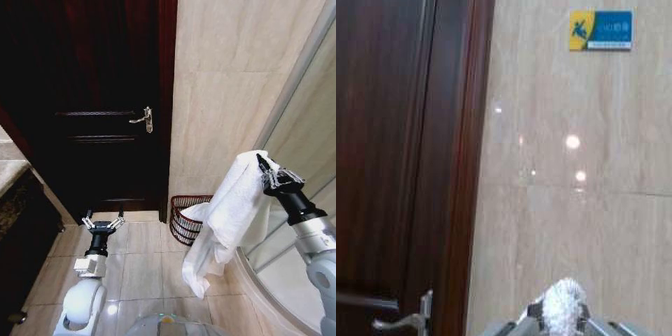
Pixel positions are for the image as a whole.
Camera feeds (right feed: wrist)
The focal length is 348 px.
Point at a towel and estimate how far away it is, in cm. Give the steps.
Position in the image: (563, 314)
Edges: (542, 314), (583, 314)
Size in the image = 583 − 542 = 41 px
True size ≈ 2.3 cm
Distance from the camera = focal length × true size ÷ size in the image = 348 × 2.3 ÷ 41 = 19.5 cm
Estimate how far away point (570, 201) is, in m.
0.65
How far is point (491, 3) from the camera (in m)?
0.72
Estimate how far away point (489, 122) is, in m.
0.69
